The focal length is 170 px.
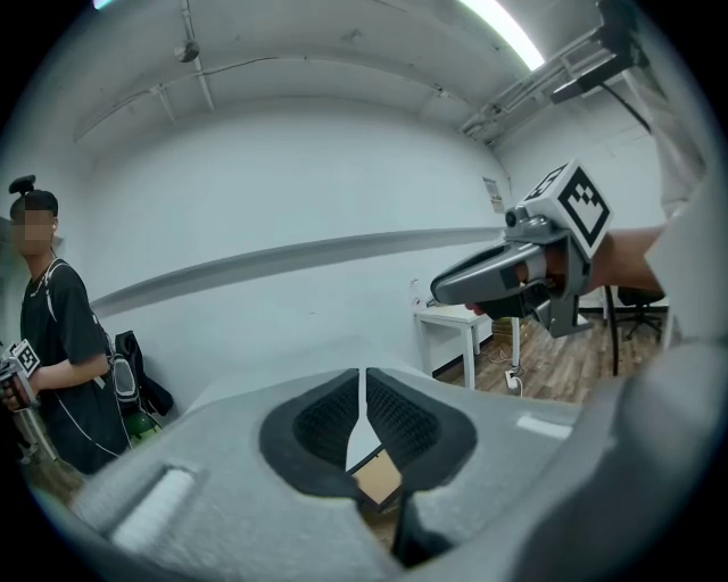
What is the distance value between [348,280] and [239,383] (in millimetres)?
996

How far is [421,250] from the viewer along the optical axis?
5.175 ft

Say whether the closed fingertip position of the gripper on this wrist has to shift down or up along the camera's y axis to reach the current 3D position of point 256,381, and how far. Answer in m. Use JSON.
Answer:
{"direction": "down", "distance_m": 0.424}

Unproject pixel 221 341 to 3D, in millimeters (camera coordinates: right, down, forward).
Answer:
(-1041, 391, 1012)

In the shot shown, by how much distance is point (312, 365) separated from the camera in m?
0.856

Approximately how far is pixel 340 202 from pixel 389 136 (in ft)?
3.290

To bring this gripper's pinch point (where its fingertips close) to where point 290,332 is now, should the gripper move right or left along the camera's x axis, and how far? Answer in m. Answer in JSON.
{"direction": "left", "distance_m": 0.545}

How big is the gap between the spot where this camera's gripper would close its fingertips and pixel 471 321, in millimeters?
1102

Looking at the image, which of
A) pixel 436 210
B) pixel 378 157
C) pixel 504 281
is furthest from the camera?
pixel 436 210

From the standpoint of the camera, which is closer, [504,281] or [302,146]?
[504,281]

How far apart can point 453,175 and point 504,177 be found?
1576 mm

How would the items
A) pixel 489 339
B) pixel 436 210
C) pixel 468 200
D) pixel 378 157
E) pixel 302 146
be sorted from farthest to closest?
pixel 489 339, pixel 468 200, pixel 436 210, pixel 378 157, pixel 302 146

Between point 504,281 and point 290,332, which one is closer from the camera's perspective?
point 504,281

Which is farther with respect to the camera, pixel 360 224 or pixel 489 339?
pixel 489 339

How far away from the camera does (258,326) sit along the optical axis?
1111 mm

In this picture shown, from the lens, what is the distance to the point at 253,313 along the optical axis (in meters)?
1.105

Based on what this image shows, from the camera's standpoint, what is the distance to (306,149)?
1.115m

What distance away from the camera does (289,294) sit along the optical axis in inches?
47.12

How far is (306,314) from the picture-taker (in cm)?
122.7

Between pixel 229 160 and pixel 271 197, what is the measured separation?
1.693ft

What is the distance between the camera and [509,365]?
4.357 ft

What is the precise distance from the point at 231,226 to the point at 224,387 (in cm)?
97.8

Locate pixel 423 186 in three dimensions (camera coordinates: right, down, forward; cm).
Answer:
(57.5, -97.7, 146.2)

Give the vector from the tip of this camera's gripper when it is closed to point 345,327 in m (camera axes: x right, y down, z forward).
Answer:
(-0.153, 0.256, 1.201)

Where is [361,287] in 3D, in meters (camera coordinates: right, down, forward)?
(-0.022, -0.010, 1.370)

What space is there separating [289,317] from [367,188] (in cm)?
117.9

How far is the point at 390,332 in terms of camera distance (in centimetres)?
143.5
